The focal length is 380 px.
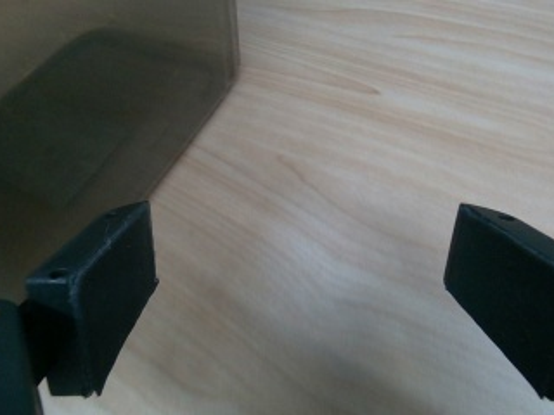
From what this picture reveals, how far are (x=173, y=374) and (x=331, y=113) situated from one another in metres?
0.132

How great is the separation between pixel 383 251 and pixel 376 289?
0.015m

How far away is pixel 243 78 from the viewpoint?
7.90 inches

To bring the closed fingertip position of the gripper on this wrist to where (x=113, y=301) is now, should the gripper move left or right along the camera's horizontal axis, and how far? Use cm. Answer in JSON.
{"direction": "left", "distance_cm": 3.8}

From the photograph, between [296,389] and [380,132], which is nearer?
[296,389]

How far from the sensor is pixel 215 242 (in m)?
0.150

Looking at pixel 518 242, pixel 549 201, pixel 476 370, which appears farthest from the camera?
pixel 549 201

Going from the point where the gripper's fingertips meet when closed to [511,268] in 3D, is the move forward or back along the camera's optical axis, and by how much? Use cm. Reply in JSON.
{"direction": "back", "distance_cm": 3.4}

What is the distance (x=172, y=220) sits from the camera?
0.514 feet

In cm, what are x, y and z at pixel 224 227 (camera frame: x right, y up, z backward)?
(-2.2, -0.8, -15.3)

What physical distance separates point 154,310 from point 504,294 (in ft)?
0.362

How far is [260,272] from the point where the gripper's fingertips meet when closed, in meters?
0.035

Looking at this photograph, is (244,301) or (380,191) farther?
(380,191)

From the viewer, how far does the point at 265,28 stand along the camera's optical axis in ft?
0.732

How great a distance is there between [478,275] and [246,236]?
86mm

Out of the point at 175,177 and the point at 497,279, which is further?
the point at 175,177

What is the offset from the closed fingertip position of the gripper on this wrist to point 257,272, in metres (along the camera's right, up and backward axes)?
(-0.012, -0.016, -0.029)

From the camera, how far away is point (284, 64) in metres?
0.204

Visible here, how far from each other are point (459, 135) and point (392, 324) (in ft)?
0.303

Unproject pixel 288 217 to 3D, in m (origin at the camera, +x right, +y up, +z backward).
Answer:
(0.004, -0.004, -0.154)

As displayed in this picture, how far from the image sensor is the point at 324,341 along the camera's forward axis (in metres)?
0.127

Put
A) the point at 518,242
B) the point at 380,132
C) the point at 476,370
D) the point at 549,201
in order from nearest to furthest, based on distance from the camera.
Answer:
the point at 518,242 < the point at 476,370 < the point at 549,201 < the point at 380,132

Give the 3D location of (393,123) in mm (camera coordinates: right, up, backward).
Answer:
(54, 39, -176)

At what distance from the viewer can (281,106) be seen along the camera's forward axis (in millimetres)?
188

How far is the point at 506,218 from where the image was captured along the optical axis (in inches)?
3.51

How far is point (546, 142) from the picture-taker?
0.164 meters

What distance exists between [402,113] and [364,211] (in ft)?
0.192
